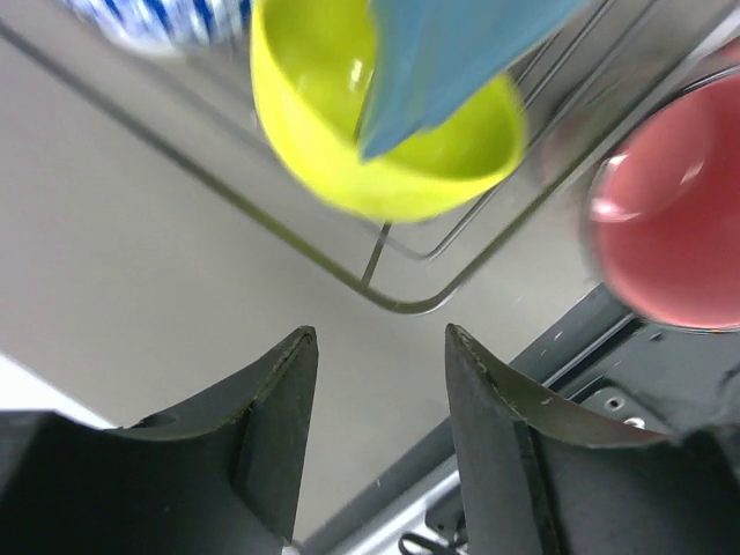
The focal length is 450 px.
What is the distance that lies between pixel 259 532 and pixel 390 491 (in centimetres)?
33.6

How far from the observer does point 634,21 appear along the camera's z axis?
21.6 centimetres

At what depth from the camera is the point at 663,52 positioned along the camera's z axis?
0.720ft

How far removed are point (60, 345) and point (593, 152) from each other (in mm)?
429

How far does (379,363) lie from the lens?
328mm

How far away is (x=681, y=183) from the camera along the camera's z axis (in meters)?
0.232

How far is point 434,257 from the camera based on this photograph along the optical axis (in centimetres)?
28.6

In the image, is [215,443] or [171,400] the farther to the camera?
[171,400]

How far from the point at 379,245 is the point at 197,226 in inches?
5.00

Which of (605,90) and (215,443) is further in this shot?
(605,90)

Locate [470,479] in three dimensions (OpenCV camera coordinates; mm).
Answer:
(23, 48, 108)

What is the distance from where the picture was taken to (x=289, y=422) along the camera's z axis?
0.109 meters

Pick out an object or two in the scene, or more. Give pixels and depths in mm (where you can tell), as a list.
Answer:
- teal plate [451,46]
- small patterned bowl [150,17]: 153 mm

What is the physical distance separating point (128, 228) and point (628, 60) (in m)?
0.325

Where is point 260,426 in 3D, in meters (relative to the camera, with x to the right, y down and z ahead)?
(-0.021, 0.028, 0.084)

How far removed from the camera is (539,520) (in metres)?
0.063

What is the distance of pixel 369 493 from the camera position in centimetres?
39.1
